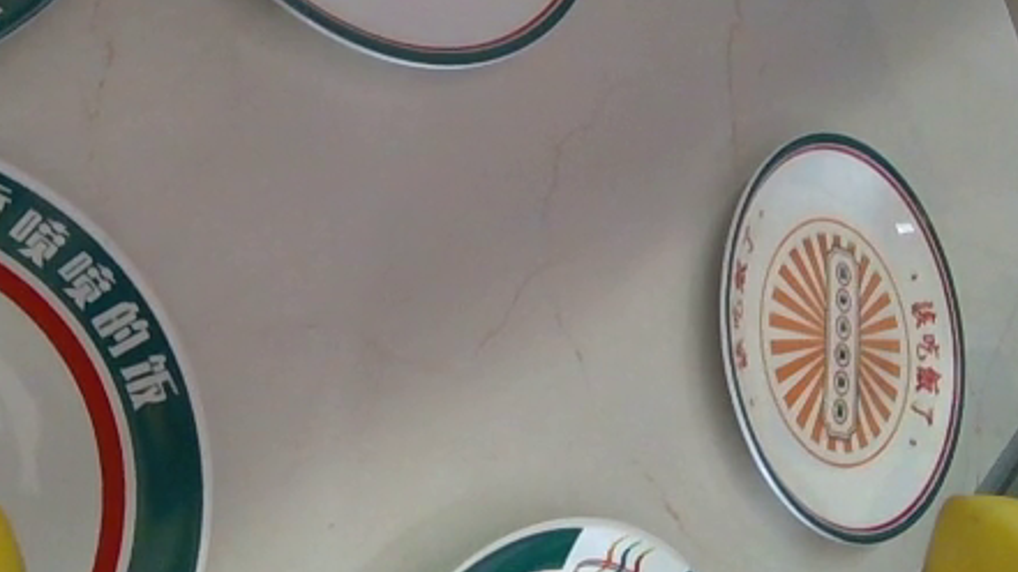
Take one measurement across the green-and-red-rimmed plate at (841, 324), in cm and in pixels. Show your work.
Actual span ≈ 17.8 cm
Opposite edges: (808, 138), (876, 540)
Span in pixels = √((876 - 808)² + (540 - 138)²) = 408 px
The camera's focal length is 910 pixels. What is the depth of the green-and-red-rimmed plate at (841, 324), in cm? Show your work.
Depth = focal length · actual span / span in pixels = 910 · 17.8 / 408 = 39.7 cm
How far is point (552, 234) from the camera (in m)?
0.333
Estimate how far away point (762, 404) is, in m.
0.376
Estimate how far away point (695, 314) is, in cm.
36.9
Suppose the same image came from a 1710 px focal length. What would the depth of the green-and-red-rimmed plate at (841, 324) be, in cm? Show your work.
Depth = focal length · actual span / span in pixels = 1710 · 17.8 / 408 = 74.6 cm
